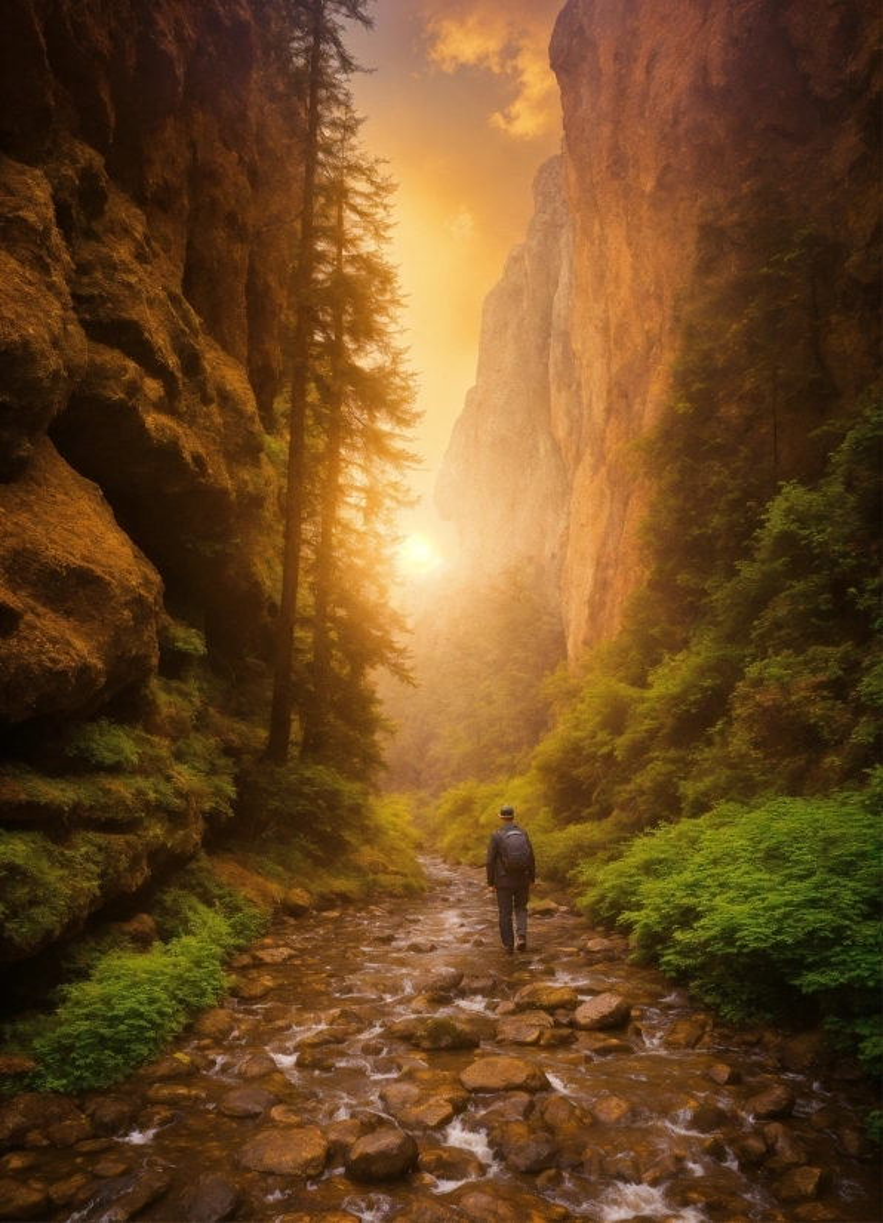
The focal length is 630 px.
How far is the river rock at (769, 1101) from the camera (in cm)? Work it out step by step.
Endpoints: (744, 1107), (794, 1096)
Actual size: about 38.7 cm
Apparent size = sqrt((794 - 744)^2 + (1107 - 1096)^2) = 51 px
Depth = focal length * actual size / apparent size = 630 * 38.7 / 51 = 478.1 cm
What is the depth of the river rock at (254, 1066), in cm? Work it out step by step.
Endpoints: (236, 1072), (274, 1059)
Actual size: about 35.6 cm
Apparent size = sqrt((274 - 236)^2 + (1072 - 1059)^2) = 40 px
Depth = focal length * actual size / apparent size = 630 * 35.6 / 40 = 560.7 cm
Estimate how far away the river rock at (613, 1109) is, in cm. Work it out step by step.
Endpoints: (591, 1110), (634, 1110)
Actual size: about 32.6 cm
Apparent size = 634 - 591 = 43 px
Depth = focal length * actual size / apparent size = 630 * 32.6 / 43 = 477.6 cm
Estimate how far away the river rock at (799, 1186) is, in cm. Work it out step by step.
Endpoints: (771, 1190), (828, 1179)
Actual size: about 35.7 cm
Apparent size = sqrt((828 - 771)^2 + (1190 - 1179)^2) = 58 px
Depth = focal length * actual size / apparent size = 630 * 35.7 / 58 = 387.8 cm
